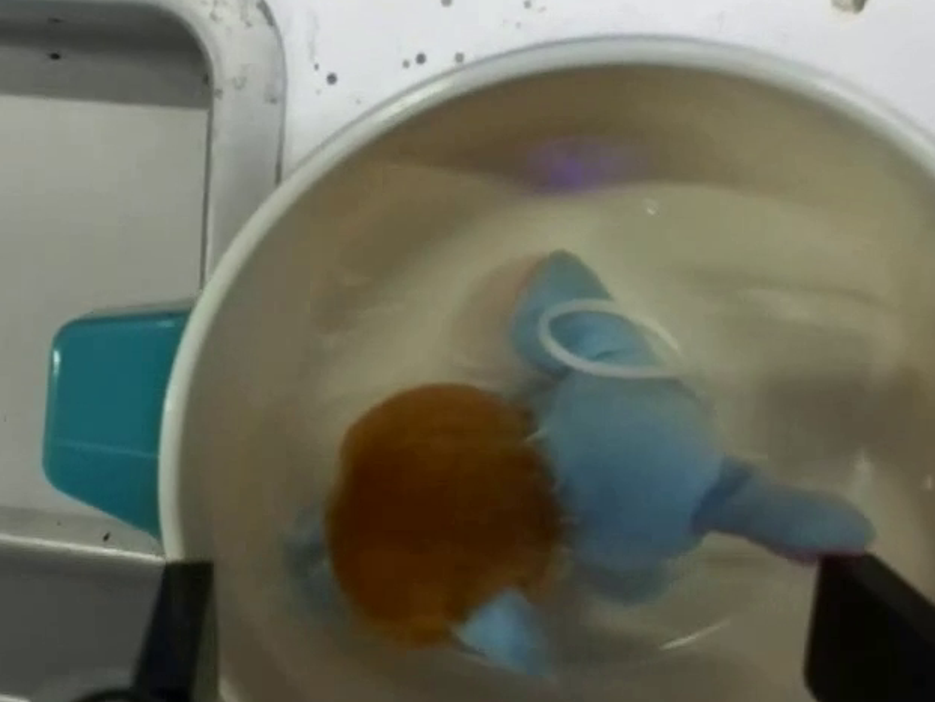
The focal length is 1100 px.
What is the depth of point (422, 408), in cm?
18.7
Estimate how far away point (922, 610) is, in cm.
13.5
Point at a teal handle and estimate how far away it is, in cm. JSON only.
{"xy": [116, 347], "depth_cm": 16.8}
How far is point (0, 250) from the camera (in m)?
0.31
